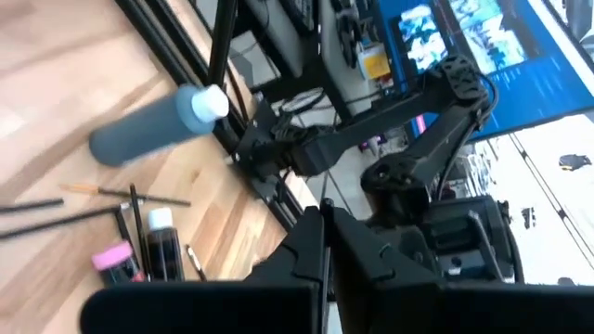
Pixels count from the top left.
does pixel (439, 206) exceed 48 cm in distance from the camera -> No
Compare pixel (481, 228) with pixel (473, 113): which one is closer to the camera? -> Pixel (481, 228)
Find the distance between pixel (47, 264) and the camera. (Unit: centimeters) -> Approximately 26.4 cm
Is the gap between the camera and pixel (579, 77) smaller than 110 cm? -> Yes
Depth comparison between pixel (308, 166) and pixel (176, 238): which is farther? -> Pixel (308, 166)
Find the real distance, not the image one, between pixel (481, 228) and pixel (579, 77). (Unit: centimeters) -> Approximately 74.7 cm
